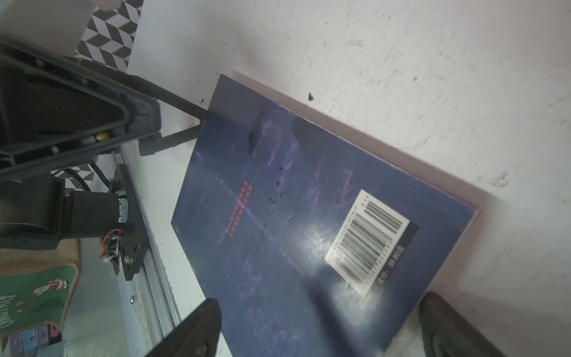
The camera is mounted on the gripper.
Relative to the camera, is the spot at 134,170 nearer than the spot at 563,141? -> no
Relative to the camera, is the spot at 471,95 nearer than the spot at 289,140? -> yes
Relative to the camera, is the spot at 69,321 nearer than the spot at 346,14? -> no
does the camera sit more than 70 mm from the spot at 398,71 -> yes
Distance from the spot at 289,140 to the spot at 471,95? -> 89 mm
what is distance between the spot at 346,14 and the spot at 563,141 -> 116 mm
